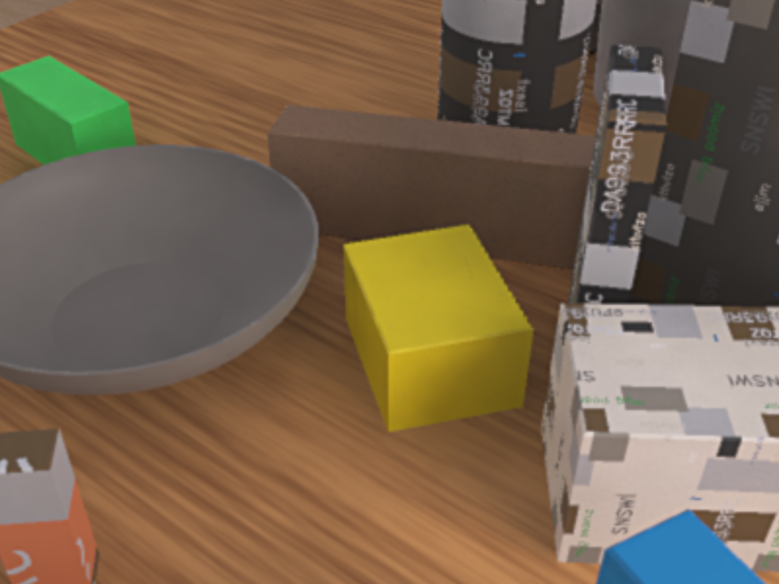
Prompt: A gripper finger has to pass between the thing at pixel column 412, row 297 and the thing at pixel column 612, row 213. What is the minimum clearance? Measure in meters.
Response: 0.012 meters.

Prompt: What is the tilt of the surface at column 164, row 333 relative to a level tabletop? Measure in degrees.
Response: 0 deg.

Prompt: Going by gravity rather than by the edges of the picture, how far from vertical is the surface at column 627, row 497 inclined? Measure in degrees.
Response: 0 deg.

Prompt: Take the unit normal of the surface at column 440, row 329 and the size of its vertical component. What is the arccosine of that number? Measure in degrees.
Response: 0 deg.

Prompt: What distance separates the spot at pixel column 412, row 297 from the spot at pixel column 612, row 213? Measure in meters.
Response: 0.071 meters.

